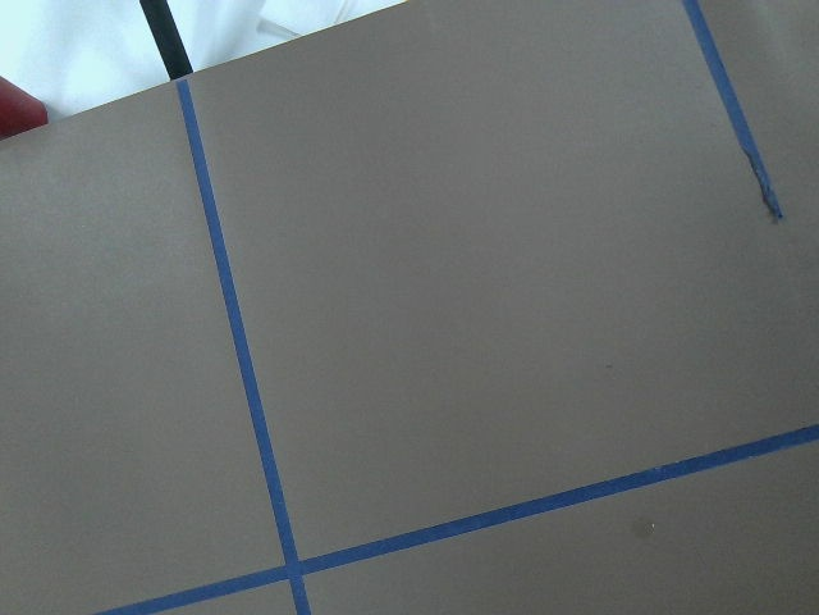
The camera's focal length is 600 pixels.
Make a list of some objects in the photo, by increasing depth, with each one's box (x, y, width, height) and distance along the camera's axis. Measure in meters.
- red object: [0, 77, 47, 61]; 0.556 m
- white plastic sheet: [0, 0, 398, 120]; 0.591 m

